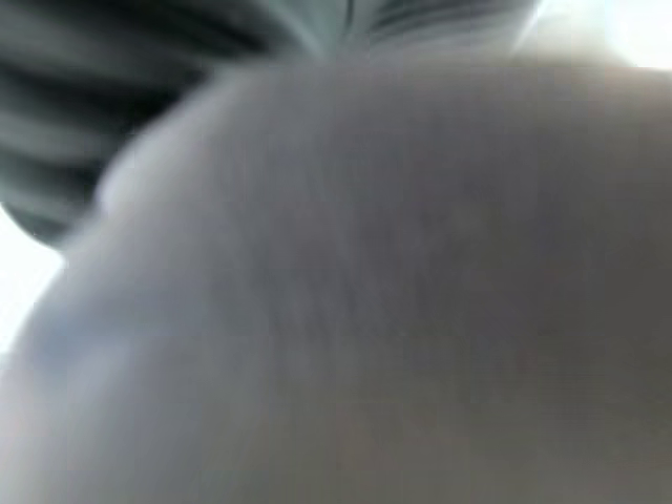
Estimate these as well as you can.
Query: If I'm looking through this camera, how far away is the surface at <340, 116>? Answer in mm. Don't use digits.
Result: sixty-eight millimetres
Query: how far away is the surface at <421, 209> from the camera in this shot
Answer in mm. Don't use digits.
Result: seventy millimetres
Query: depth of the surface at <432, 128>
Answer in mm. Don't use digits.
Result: sixty-three millimetres
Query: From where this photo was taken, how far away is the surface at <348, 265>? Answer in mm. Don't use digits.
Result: seventy-nine millimetres
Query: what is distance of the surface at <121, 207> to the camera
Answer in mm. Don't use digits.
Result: sixty-eight millimetres
